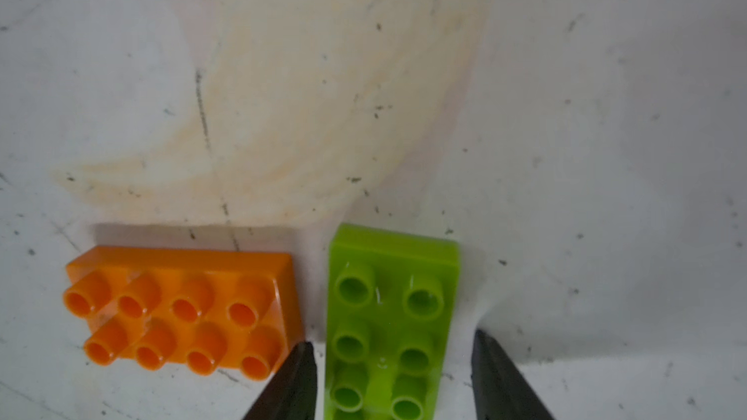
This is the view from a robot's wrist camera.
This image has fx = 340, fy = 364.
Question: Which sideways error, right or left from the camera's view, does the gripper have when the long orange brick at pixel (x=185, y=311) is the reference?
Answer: Right

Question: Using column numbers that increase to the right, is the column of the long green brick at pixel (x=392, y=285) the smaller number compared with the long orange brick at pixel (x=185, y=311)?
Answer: No

